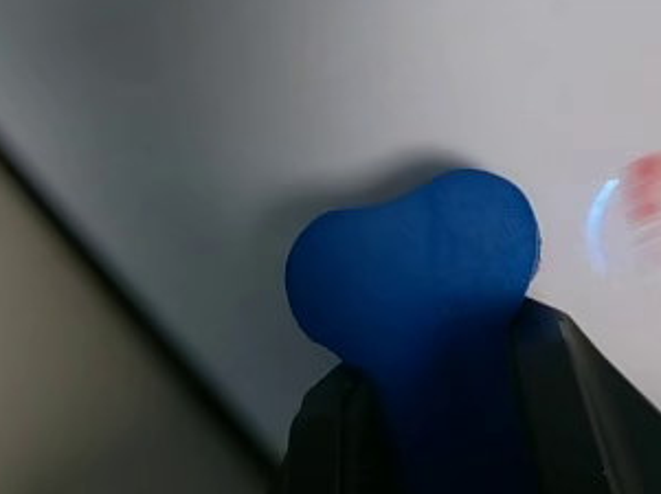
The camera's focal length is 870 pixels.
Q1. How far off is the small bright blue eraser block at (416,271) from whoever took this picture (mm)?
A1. roughly 122 mm

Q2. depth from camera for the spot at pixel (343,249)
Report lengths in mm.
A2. roughly 123 mm

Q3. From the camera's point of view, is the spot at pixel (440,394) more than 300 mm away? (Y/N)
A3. N

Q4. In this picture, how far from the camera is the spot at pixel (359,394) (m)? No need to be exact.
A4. roughly 0.12 m

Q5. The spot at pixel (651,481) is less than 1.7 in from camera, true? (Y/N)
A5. N

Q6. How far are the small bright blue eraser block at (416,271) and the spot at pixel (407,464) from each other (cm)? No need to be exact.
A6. roughly 3 cm

